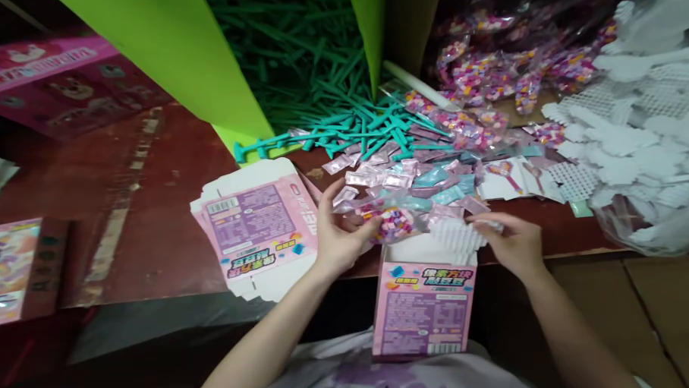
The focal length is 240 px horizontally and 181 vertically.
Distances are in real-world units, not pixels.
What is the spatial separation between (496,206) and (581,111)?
28.5 centimetres

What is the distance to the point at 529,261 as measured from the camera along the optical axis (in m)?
0.250

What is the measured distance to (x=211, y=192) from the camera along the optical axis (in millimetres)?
452

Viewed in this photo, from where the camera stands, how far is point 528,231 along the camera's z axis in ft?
0.842

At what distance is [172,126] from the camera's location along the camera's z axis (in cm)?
55.1

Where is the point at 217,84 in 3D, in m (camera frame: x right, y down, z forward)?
(-0.171, -0.200, 0.375)

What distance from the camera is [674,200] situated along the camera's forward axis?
304 mm

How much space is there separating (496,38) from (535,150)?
297mm

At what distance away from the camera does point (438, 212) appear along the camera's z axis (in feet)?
1.239

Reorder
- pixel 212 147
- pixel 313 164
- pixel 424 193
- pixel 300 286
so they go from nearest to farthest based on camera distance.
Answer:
1. pixel 300 286
2. pixel 424 193
3. pixel 313 164
4. pixel 212 147

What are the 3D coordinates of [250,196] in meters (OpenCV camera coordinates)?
(-0.151, 0.006, 0.431)

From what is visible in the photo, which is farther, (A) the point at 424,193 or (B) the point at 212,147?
(B) the point at 212,147

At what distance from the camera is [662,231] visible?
11.80 inches

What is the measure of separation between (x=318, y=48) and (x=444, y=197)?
42.8cm

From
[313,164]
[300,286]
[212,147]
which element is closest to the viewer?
[300,286]

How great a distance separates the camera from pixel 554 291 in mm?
245

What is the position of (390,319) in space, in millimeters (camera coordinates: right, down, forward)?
(64, 227, 318)

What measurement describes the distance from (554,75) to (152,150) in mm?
804

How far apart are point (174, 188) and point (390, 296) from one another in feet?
1.441

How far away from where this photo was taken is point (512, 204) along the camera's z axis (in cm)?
38.2

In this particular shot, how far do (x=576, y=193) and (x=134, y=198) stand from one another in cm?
77.0

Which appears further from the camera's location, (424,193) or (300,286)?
(424,193)
